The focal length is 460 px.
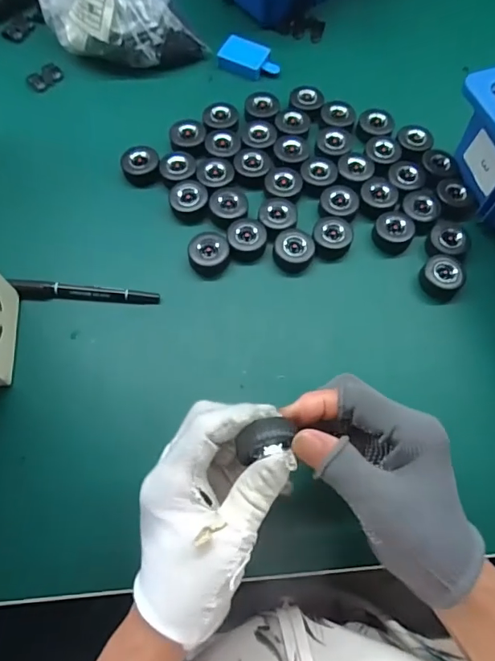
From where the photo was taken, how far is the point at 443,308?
16.78 inches

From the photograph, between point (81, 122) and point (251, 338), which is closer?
point (251, 338)

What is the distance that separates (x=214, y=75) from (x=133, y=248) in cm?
24.0

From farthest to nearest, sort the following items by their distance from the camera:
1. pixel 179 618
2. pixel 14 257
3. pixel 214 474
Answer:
1. pixel 14 257
2. pixel 214 474
3. pixel 179 618

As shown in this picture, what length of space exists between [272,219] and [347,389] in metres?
0.215

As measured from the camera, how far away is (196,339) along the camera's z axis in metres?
0.406

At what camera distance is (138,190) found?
1.512ft

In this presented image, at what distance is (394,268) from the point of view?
1.428 ft

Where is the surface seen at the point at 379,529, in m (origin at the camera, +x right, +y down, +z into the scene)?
(0.076, 0.114, 0.264)

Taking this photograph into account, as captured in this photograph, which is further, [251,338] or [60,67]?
[60,67]

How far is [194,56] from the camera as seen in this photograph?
52.1cm

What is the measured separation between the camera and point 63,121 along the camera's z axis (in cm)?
49.1

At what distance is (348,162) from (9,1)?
437mm

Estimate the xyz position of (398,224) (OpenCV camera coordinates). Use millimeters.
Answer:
(142, -100, 433)

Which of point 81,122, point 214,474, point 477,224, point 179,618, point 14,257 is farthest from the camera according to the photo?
point 81,122

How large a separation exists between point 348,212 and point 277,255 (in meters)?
0.083

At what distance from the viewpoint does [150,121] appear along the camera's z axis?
0.499 metres

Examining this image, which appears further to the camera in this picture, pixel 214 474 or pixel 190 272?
pixel 190 272

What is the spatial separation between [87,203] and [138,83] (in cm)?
17.4

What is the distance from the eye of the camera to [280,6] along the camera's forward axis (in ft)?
1.712

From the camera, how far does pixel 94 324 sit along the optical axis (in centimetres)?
40.1

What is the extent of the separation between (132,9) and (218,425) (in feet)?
1.502

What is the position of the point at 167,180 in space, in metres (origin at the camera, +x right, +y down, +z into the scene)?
(-0.079, -0.148, 0.452)
